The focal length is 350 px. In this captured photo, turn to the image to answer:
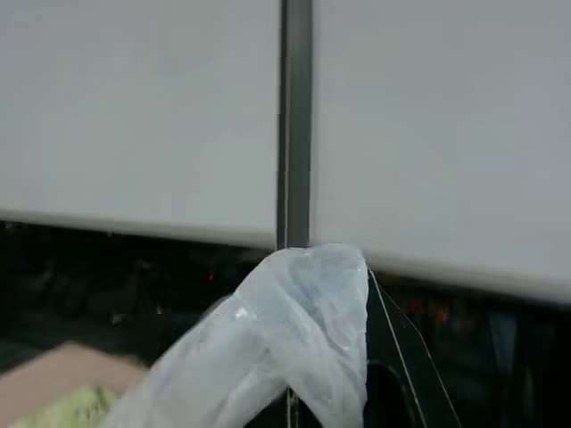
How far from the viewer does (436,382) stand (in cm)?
6.2

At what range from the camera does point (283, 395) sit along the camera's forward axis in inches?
2.52

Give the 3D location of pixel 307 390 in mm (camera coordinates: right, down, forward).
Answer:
(5, 31, 61)

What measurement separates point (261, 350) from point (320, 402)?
0.014m

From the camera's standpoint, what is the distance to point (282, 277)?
0.076m

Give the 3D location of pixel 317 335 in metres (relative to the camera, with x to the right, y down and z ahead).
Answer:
(0.007, 0.022, 0.064)

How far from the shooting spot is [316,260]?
3.17 inches

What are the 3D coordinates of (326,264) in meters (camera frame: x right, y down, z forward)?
(0.010, 0.012, 0.079)

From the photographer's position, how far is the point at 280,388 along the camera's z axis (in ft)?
0.211

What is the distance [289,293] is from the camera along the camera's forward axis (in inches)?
2.85

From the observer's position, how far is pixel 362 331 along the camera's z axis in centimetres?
6.7

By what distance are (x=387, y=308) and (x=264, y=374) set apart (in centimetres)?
2.8

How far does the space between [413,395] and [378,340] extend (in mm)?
11

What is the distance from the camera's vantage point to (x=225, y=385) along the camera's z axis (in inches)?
2.70

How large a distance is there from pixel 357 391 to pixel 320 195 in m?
0.483

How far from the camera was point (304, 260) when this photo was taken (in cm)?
8.1
